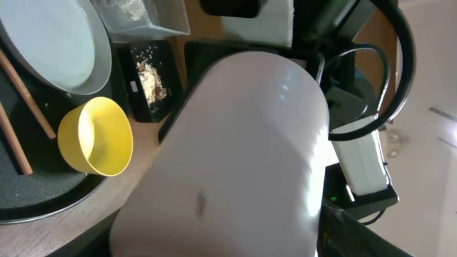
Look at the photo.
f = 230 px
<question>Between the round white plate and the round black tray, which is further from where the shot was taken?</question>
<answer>The round white plate</answer>
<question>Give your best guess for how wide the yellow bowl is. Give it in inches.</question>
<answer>4.5 in</answer>
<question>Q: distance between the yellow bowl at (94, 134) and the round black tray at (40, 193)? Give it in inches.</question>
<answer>4.8 in</answer>
